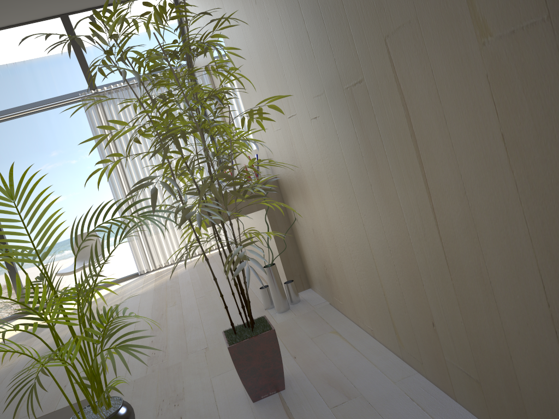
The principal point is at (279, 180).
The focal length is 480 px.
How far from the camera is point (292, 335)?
2.51 m

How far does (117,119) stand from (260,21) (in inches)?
133

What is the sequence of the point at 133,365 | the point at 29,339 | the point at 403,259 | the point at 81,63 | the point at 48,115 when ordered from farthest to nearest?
the point at 48,115 → the point at 81,63 → the point at 29,339 → the point at 133,365 → the point at 403,259

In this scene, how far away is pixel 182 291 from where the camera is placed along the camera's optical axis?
416 cm

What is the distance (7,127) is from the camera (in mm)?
14189

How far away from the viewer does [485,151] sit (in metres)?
1.06

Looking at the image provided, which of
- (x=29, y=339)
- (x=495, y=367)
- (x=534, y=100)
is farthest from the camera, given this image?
(x=29, y=339)

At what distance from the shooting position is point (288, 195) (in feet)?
9.75

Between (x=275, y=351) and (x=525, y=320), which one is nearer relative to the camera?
(x=525, y=320)

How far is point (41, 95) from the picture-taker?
1459 centimetres

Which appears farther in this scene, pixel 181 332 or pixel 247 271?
pixel 181 332

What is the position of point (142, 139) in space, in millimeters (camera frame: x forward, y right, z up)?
(5374, -1527, 458)

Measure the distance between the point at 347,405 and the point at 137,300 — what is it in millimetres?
2974

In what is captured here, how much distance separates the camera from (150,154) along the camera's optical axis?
5.36 m

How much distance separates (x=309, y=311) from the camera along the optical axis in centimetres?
278

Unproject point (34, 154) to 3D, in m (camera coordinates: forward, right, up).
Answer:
(14.45, -7.32, 0.79)

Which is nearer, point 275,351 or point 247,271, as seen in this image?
point 247,271

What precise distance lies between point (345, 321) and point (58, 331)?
275cm

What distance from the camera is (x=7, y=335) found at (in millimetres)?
4496

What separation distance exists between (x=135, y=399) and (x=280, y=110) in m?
1.54

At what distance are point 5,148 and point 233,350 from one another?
47.9 feet

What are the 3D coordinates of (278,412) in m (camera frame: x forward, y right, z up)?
(1.84, 0.00, -0.88)

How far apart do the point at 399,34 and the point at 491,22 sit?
34 cm
